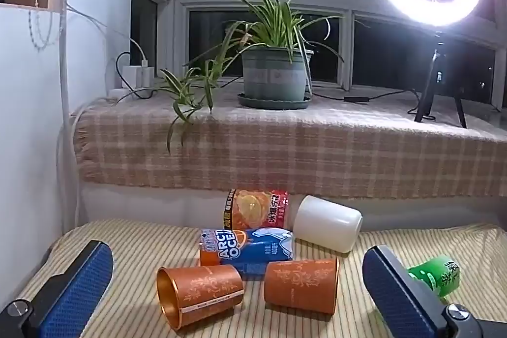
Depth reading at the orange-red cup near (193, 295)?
Approx. 28.6 cm.
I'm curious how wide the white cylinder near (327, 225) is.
Approx. 6.8 cm.
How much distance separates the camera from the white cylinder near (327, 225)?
Approx. 43.1 cm.
